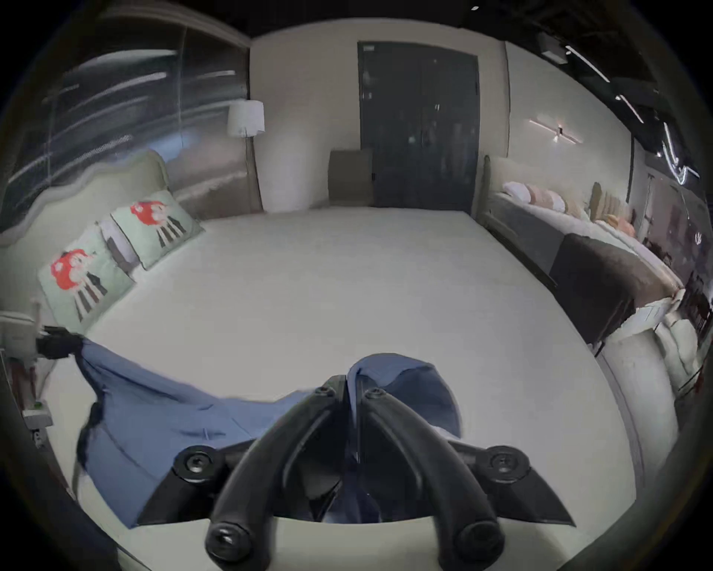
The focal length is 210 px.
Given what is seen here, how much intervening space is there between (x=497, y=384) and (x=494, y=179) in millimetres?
2616

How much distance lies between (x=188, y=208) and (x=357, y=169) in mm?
1499

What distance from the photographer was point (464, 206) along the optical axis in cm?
241.6

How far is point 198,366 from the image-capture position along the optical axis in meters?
0.28

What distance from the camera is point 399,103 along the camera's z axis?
5.820 ft

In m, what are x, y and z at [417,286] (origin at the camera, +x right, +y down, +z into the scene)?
(0.137, 0.000, 0.461)

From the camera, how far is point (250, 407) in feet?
0.70

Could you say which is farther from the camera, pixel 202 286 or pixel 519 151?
pixel 519 151

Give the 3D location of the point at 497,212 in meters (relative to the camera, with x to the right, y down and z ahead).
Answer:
(1.598, -0.844, 1.951)

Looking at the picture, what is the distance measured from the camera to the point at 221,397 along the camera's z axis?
24.2 centimetres

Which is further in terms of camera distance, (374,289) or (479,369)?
(374,289)

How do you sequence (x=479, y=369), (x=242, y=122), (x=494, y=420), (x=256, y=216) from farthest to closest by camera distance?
(x=242, y=122) > (x=256, y=216) > (x=479, y=369) > (x=494, y=420)

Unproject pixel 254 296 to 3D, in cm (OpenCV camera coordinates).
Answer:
(-23.5, 2.2, 45.1)

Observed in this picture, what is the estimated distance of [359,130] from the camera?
2.00 m

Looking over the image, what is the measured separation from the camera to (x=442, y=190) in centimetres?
233.6

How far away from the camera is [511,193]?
1.81 m

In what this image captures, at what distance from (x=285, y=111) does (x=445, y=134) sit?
1916mm

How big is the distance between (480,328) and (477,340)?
3.2cm

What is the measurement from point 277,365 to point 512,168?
295.5cm

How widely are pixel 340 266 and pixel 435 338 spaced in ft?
1.01

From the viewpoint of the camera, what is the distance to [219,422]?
0.601ft

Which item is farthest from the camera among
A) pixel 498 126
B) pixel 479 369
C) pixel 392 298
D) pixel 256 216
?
pixel 498 126
